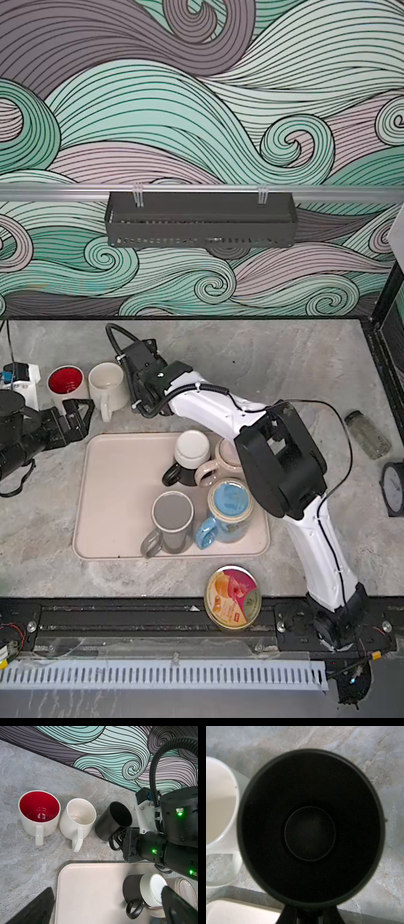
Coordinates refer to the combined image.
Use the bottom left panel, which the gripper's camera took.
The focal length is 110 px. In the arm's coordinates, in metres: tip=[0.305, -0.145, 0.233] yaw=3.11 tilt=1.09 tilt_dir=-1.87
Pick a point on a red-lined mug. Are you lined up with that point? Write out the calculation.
Red-lined mug: pixel (39, 811)
Where the gripper would land if it went straight down: (63, 899)
Error right in the image ≈ -0.104 m
Error up in the image ≈ 0.193 m
Image right, in the arm's axes = (cos(yaw), sin(yaw)) = (cos(3.11), sin(3.11)) = (-1.000, 0.032)
Image up, in the arm's axes = (-sin(yaw), cos(yaw)) = (-0.032, -1.000)
Move = error right × image right + error up × image up = -0.104 × (-1.000, 0.032) + 0.193 × (-0.032, -1.000) = (0.098, -0.196) m
Goal = tip + move = (0.305, -0.145) + (0.098, -0.196) = (0.403, -0.341) m
Distance to move = √(0.098² + (-0.196)²) = 0.219 m
Lined up (within 0.02 m)? 0.219 ≥ 0.02, so no
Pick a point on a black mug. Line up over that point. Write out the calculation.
Black mug: pixel (112, 821)
Where the gripper would land if it went straight down: (63, 899)
Error right in the image ≈ 0.076 m
Error up in the image ≈ 0.161 m
Image right, in the arm's axes = (cos(yaw), sin(yaw)) = (cos(3.11), sin(3.11)) = (-1.000, 0.032)
Image up, in the arm's axes = (-sin(yaw), cos(yaw)) = (-0.032, -1.000)
Move = error right × image right + error up × image up = 0.076 × (-1.000, 0.032) + 0.161 × (-0.032, -1.000) = (-0.081, -0.159) m
Goal = tip + move = (0.305, -0.145) + (-0.081, -0.159) = (0.224, -0.304) m
Distance to move = √((-0.081)² + (-0.159)²) = 0.178 m
Lined up before moving (within 0.02 m)? 0.178 ≥ 0.02, so no
